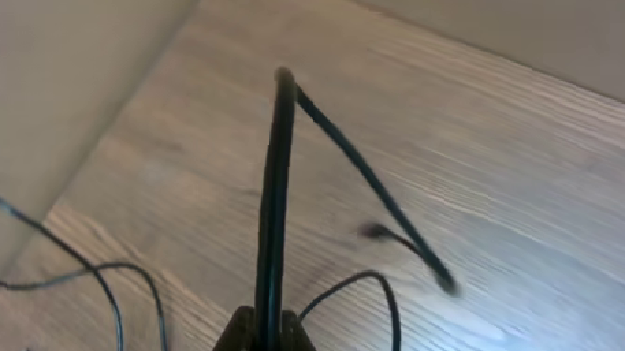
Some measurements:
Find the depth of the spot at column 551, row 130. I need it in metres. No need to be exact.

0.47

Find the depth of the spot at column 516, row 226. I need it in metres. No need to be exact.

0.45

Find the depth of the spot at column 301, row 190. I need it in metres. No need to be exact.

0.48

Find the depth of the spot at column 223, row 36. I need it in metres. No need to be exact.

0.55

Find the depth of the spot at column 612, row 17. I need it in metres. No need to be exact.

0.39

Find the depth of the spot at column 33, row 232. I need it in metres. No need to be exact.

0.49

